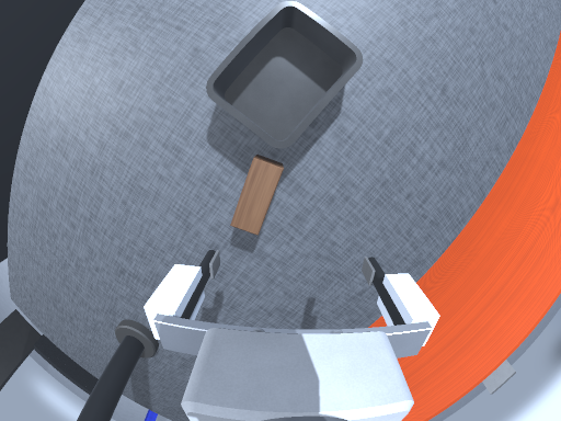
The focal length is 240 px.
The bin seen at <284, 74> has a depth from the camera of 24.8 cm.
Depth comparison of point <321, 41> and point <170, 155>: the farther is point <170, 155>.
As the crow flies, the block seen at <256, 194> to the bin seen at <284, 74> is 14.2 cm.
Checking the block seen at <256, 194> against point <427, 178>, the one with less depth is the block seen at <256, 194>.
